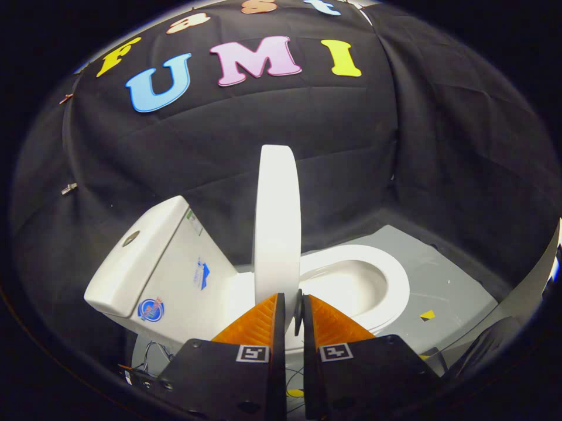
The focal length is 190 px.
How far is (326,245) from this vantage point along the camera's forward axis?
1.23 metres

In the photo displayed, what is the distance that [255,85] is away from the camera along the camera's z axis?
0.62 metres

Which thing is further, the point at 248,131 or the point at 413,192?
the point at 413,192

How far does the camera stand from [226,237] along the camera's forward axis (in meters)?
1.03

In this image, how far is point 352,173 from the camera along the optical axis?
95.3cm

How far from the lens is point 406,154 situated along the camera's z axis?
82.5cm

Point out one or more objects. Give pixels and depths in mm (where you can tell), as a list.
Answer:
- white water tank [157, 263]
- round button [130, 238]
- toilet bowl [365, 287]
- grey floor [438, 274]: 684 mm
- white toilet lid [277, 225]

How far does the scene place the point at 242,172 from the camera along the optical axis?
2.758ft

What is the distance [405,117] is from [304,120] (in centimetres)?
54.5

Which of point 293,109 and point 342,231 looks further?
point 342,231

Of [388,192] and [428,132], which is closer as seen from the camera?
[428,132]

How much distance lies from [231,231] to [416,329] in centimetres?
109.4

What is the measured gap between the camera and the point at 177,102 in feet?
1.91

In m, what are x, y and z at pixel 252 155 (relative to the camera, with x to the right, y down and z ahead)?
(-0.129, -0.282, 0.803)

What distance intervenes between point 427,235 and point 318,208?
76.3cm

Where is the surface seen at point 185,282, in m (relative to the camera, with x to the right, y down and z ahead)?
(-0.194, 0.163, 0.316)

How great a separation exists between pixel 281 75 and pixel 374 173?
2.576ft

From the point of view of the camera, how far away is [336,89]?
2.191 ft
